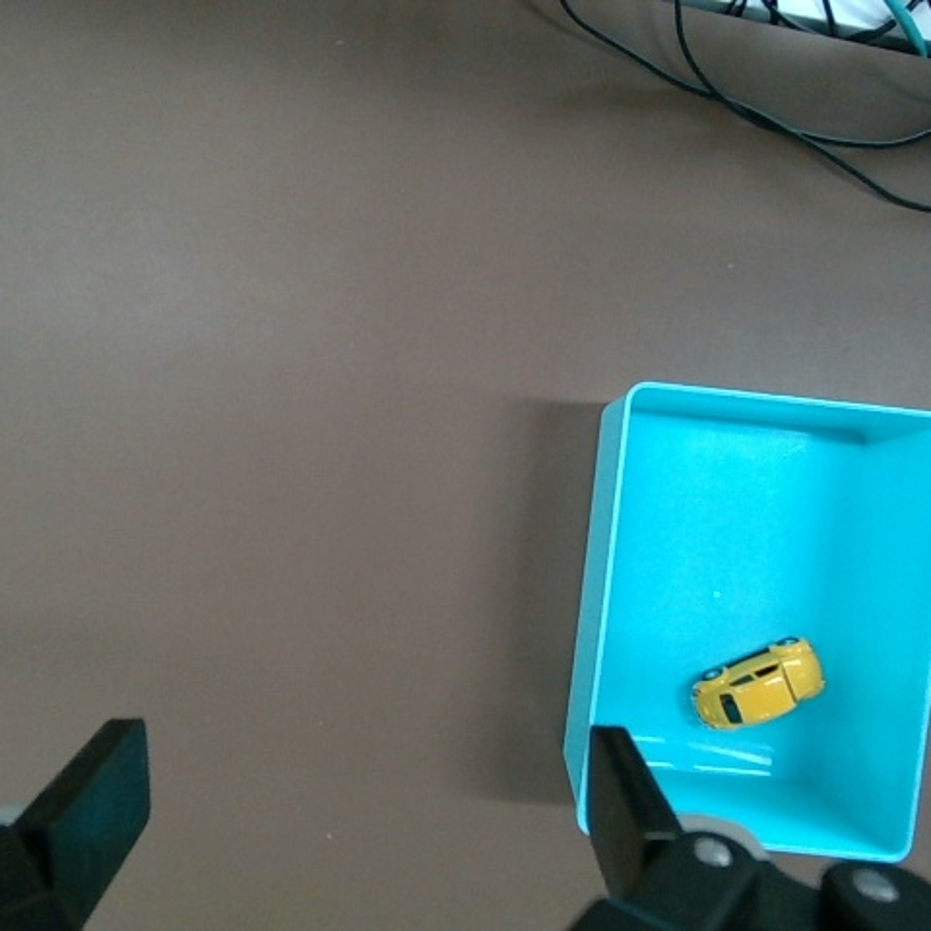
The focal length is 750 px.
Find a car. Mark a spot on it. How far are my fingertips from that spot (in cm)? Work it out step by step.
Where the fingertips would meet: at (374, 742), depth ~ 16.4 cm
Car: at (757, 687), depth ~ 58.2 cm
Forward = object depth - fingertip depth = 58.2 - 16.4 = 41.8 cm
Right of the fingertips ~ 27.1 cm
Down from the fingertips ~ 11.1 cm
Straight-line distance = sqrt(forward**2 + right**2 + down**2) = sqrt(41.8**2 + 27.1**2 + 11.1**2) = 51.0 cm
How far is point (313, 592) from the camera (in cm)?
61.1
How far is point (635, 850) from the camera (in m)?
0.12
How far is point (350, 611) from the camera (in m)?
0.61
